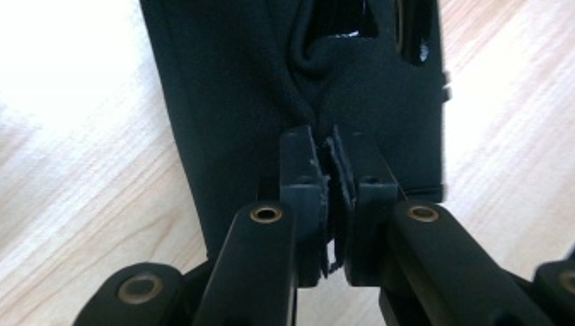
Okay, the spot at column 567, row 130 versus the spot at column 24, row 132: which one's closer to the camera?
the spot at column 24, row 132
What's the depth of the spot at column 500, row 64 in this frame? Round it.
about 14 cm
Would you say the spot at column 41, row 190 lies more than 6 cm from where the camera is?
yes
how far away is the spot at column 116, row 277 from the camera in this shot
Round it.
about 6 cm
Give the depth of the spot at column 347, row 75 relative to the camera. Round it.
about 12 cm
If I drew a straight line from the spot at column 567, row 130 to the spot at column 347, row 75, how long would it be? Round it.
about 10 cm
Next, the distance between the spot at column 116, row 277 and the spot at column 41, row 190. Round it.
about 8 cm
